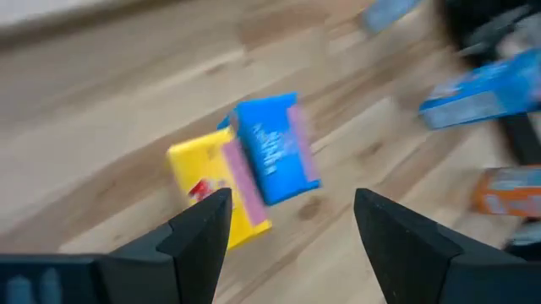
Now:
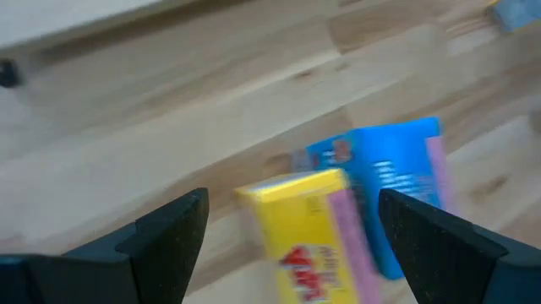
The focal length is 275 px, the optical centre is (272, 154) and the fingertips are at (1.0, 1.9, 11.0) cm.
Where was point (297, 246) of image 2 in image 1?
[200, 179]
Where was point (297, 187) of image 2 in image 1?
[198, 143]
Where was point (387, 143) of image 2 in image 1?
[260, 112]
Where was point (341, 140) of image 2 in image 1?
[232, 114]
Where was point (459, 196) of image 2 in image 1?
[347, 160]
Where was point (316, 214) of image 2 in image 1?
[212, 158]
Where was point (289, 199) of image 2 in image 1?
[192, 151]
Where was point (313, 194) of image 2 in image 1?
[209, 146]
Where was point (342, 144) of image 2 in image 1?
[233, 117]
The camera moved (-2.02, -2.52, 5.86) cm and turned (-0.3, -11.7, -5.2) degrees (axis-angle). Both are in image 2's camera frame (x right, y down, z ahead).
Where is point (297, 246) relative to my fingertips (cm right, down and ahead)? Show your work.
Match in image 1: (200, 179)
Lens distortion: small
Without the rotation = (200, 179) rotated by (0.3, 11.7, 5.2) degrees = (256, 173)
Shift in y = 173 − 246 = -73 px
Pixels from centre = 173 − 154 = 19 px
Depth = (focal length × move down − pixels from centre × move ahead) / shift = (275 × (-2.52) − 19 × 5.86) / (-73) = (-693 − 111.34) / (-73) = -804.34 / (-73) = 11.0 cm
Right of the camera = (x − centre x) × depth / focal length = (297 − 272) × 11.0 / 275 = 1.0 cm
Down from the camera = (y − centre y) × depth / focal length = (246 − 154) × 11.0 / 275 = 3.7 cm
From the fingertips = (right, down, depth) − fingertips = (1.0, 3.7, 11.0) − (1.0, 1.9, 11.0) = (0.0, 1.8, 0.0) cm
Would closing now pinch that exact spot? maybe
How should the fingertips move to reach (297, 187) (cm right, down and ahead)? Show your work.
Match in image 1: (198, 143)
Lens distortion: small
Without the rotation = (198, 143) rotated by (0.3, 11.7, 5.2) degrees = (257, 138)
Shift in y = 138 − 187 = -49 px
Pixels from centre = 138 − 154 = -16 px
Depth = (focal length × move down − pixels from centre × move ahead) / shift = (275 × (-2.52) − (-16) × 5.86) / (-49) = (-693 − (-93.76)) / (-49) = -599.24 / (-49) = 12.2 cm
Right of the camera = (x − centre x) × depth / focal length = (297 − 272) × 12.2 / 275 = 1.1 cm
Down from the camera = (y − centre y) × depth / focal length = (187 − 154) × 12.2 / 275 = 1.5 cm
From the fingertips = (right, down, depth) − fingertips = (1.1, 1.5, 12.2) − (1.0, 1.9, 11.0) = (0.1, -0.4, 1.2) cm
Would closing now pinch that exact spot? maybe
